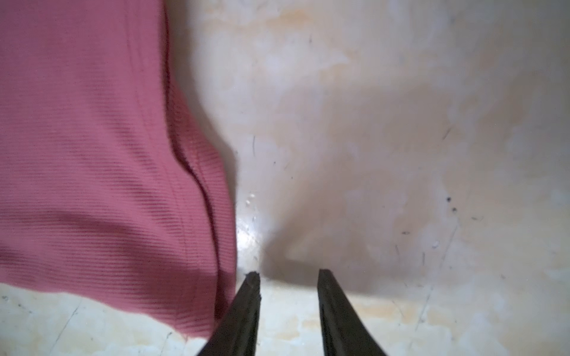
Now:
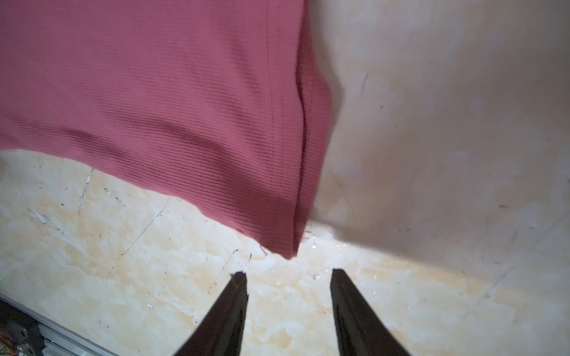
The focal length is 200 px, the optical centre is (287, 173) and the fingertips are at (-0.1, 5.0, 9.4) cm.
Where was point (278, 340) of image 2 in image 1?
out of view
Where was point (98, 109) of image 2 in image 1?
out of view
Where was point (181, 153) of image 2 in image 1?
[79, 244]
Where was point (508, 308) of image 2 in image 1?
[443, 328]
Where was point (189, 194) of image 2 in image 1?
[89, 291]
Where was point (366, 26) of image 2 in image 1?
[242, 95]
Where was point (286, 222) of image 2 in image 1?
[207, 296]
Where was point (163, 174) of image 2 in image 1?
[59, 273]
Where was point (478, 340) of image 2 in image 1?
out of view
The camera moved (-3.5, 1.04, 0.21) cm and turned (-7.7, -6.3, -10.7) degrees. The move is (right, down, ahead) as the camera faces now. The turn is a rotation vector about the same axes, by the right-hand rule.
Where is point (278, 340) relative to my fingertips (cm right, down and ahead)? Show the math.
In image 1: out of view, so can't triangulate
Depth by eye ≈ 15.1 cm
Right of the camera ≈ -0.7 cm
Down from the camera ≈ 11.9 cm
Offset = (right, down, depth) - fingertips = (-0.7, 11.9, 15.1) - (-0.1, 5.0, 9.4) = (-0.6, 6.9, 5.7) cm
Would closing now pinch that exact spot? no
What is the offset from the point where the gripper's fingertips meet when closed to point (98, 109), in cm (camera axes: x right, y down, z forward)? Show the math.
In image 1: out of view, so can't triangulate
Depth by eye ≈ 11.9 cm
Right of the camera ≈ -11.3 cm
Down from the camera ≈ -3.6 cm
Offset = (right, down, depth) - fingertips = (-11.3, -3.6, 11.9) - (-0.1, 5.0, 9.4) = (-11.2, -8.6, 2.5) cm
Would closing now pinch that exact spot? no
